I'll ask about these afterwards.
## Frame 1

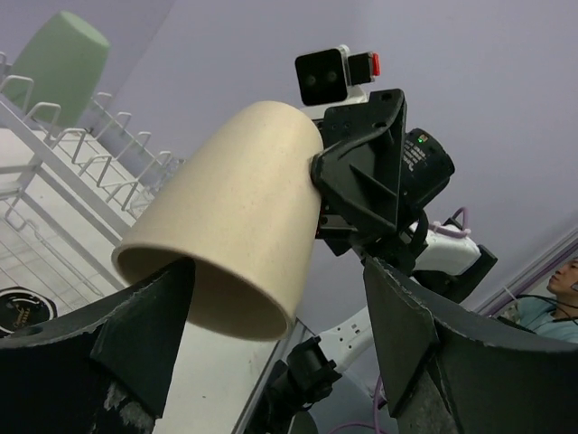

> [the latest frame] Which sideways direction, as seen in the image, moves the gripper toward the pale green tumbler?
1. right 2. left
2
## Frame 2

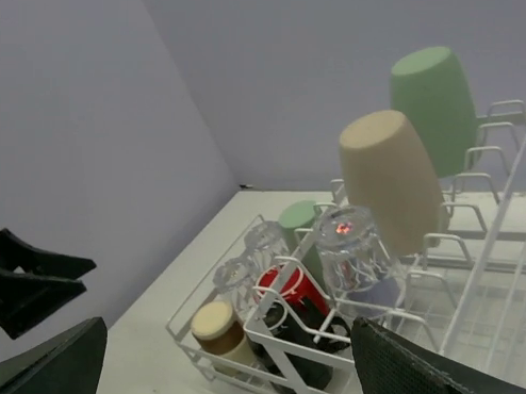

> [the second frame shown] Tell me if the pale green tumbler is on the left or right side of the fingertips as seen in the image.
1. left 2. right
2
